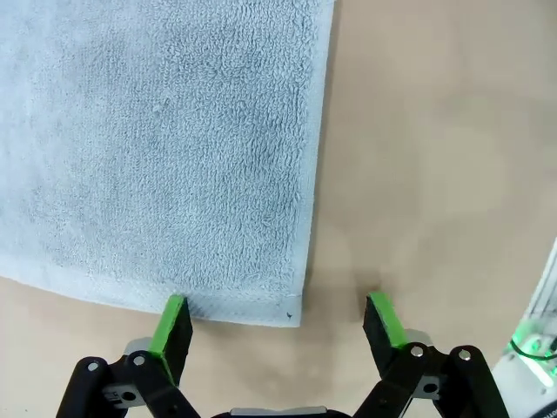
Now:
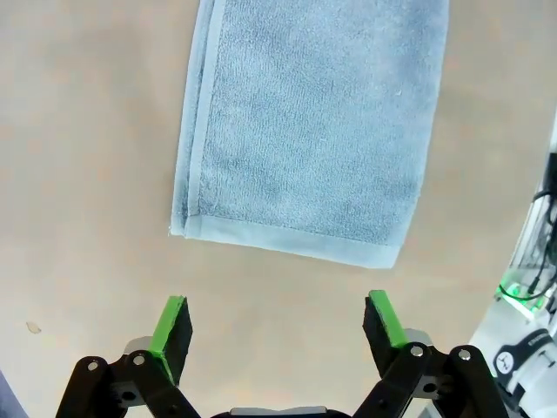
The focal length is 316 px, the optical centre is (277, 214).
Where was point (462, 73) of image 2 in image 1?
[370, 25]
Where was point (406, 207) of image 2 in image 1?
[276, 287]
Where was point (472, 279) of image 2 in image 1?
hidden
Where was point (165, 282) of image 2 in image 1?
[21, 342]
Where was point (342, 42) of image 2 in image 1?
[117, 27]
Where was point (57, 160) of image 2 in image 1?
out of view
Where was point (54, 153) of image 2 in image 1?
out of view
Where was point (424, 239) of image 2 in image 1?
[325, 332]
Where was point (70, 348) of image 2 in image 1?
out of view
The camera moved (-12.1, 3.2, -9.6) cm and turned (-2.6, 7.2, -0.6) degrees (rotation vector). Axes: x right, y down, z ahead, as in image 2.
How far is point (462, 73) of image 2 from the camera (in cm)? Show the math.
Match in image 1: (370, 25)
Lens distortion: too large to triangulate
Depth ~ 20.1 cm
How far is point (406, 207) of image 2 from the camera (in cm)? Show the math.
Match in image 1: (276, 287)
Lens distortion: too large to triangulate
Depth ~ 23.7 cm
